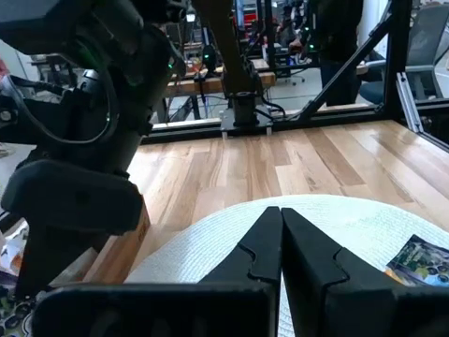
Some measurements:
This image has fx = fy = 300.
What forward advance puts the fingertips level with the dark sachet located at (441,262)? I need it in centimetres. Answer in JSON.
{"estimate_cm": 15.4}
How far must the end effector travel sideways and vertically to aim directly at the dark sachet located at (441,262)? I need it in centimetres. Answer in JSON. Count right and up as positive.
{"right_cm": 17.3, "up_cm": -13.1}
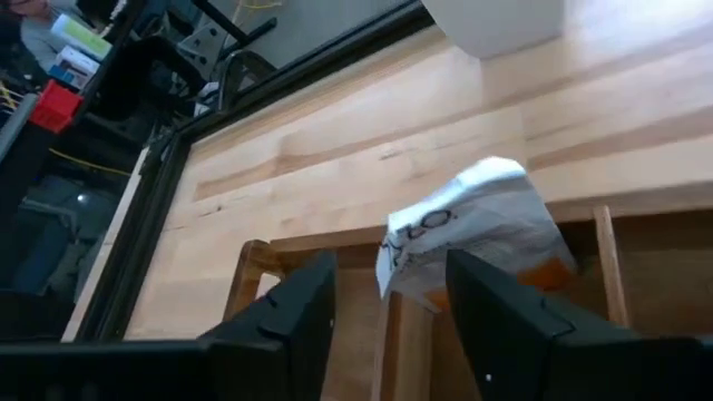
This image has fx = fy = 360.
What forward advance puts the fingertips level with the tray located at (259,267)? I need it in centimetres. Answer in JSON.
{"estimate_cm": 7.0}
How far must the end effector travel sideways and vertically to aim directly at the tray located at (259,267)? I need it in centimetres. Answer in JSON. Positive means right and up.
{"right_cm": -6.4, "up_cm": -4.4}
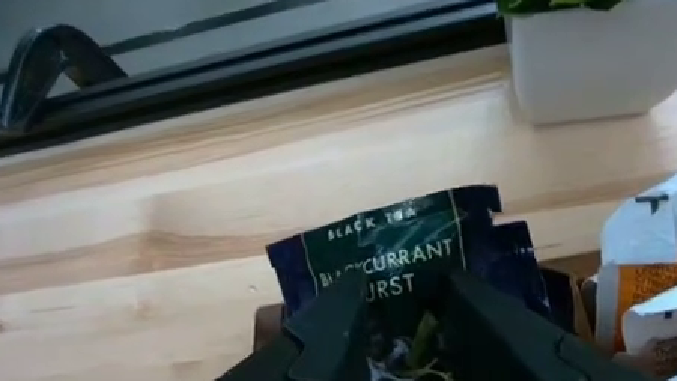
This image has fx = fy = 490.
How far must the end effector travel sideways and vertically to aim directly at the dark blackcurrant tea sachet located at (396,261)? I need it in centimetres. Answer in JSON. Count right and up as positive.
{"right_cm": -0.4, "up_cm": 1.0}
